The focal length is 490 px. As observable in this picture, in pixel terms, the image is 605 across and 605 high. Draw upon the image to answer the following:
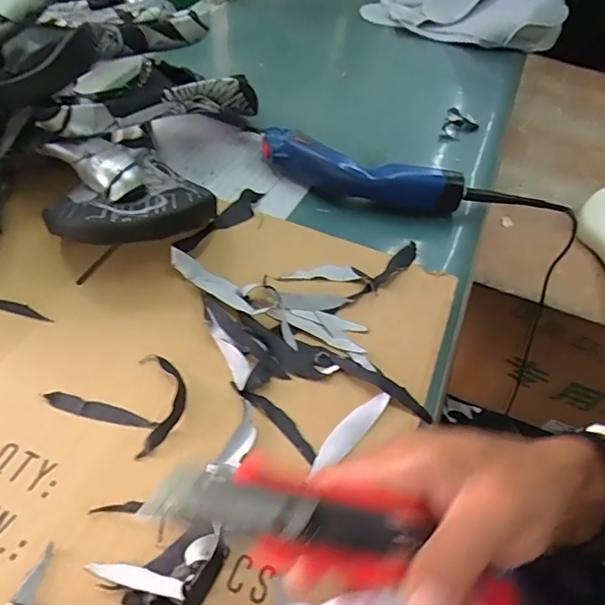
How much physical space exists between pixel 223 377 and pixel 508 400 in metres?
0.875

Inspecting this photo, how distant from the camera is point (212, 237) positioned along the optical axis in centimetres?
46.0

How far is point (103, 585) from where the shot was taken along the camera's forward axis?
0.879 ft

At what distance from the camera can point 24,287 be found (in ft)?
1.308

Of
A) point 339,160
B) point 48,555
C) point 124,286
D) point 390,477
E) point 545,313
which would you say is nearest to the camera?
point 390,477

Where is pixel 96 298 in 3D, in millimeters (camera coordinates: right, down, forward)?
(-168, -3, 402)

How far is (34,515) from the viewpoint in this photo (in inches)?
11.44

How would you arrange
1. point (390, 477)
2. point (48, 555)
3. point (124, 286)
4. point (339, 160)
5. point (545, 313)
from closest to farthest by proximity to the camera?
point (390, 477) < point (48, 555) < point (124, 286) < point (339, 160) < point (545, 313)

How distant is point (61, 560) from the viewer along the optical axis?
10.82 inches

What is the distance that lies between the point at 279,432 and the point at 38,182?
1.078ft

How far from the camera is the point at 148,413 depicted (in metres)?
0.336

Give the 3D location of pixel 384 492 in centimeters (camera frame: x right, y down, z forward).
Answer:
(3.2, 7.5, 19.4)

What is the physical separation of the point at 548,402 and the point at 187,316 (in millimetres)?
893

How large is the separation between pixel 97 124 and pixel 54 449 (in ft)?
0.911

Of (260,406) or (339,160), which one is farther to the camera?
(339,160)

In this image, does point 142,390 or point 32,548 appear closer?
point 32,548

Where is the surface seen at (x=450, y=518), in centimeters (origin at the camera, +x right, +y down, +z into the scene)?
(5.6, 8.2, 18.6)

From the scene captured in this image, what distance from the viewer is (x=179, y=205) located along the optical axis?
1.270ft

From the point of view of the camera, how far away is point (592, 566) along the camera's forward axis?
25.1 cm

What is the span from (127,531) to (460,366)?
867mm

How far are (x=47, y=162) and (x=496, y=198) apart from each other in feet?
1.470

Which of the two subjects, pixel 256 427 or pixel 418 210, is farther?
pixel 418 210

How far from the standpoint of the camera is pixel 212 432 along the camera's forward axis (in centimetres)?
33.0
